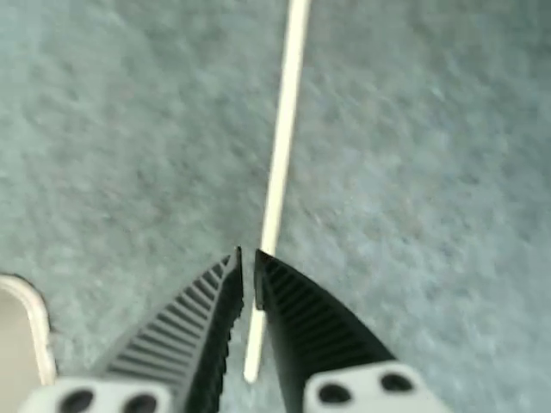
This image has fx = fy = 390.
* **the surface at (239, 192) depth:** 154 millimeters
* **farther from viewpoint the surface at (228, 292) vs the surface at (260, 243):** the surface at (260, 243)
* **estimated 3D distance, the surface at (23, 142) to the surface at (260, 243):** 113 millimeters
* **the surface at (46, 15) depth (from camera):** 154 millimeters
* **the surface at (23, 142) or the surface at (506, 209) nearer camera:** the surface at (506, 209)
* **distance camera to the surface at (391, 219):** 144 millimeters
* **measured distance the surface at (228, 292) to the surface at (239, 192):** 52 millimeters
